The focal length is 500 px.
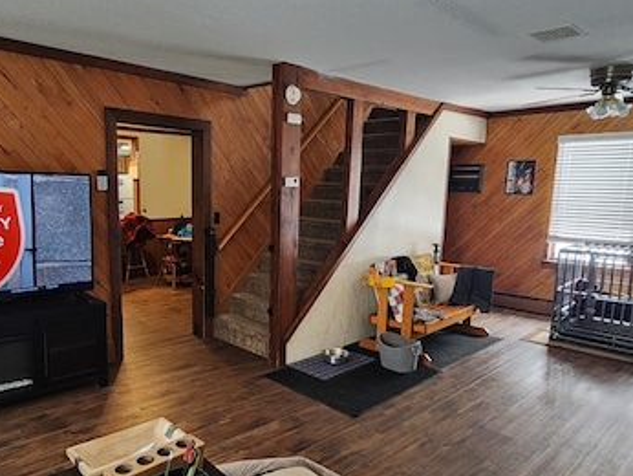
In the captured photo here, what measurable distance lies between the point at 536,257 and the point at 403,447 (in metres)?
4.38

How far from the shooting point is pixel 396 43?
11.6 feet

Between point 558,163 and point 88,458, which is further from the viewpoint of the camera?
point 558,163

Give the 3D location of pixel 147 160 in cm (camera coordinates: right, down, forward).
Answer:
(-283, -126, 799)

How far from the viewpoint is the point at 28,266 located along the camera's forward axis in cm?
316

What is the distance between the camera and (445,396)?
3.84 m

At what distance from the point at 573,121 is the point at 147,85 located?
4937mm

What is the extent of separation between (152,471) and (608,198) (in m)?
6.20

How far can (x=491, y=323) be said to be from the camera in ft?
20.0

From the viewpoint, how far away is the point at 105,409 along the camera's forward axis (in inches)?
124

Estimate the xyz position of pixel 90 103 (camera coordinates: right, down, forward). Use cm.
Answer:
(-179, -104, 377)

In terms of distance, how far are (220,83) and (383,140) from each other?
7.26 ft

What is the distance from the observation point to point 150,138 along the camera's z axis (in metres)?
7.95

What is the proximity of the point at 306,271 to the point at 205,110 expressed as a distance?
190 cm

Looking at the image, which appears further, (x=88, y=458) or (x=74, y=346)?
(x=74, y=346)

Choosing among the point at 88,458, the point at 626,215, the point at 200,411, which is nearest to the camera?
the point at 88,458

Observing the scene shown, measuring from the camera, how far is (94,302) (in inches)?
135

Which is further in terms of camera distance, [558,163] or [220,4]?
[558,163]

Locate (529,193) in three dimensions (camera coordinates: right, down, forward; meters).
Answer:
(2.60, -0.52, 6.72)

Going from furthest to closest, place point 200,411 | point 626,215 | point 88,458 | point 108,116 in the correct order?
point 626,215, point 108,116, point 200,411, point 88,458

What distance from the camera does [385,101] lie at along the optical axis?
5212mm

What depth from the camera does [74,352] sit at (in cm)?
332

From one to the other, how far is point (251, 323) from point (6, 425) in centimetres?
231
